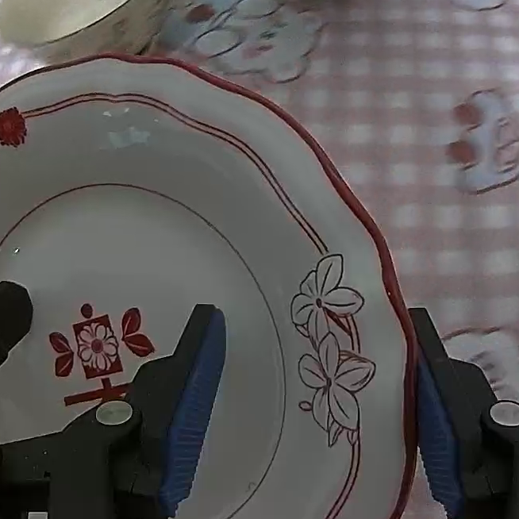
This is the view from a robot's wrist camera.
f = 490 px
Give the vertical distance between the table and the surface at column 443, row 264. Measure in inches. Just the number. 0
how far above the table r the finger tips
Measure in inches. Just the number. 4
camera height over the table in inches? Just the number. 9
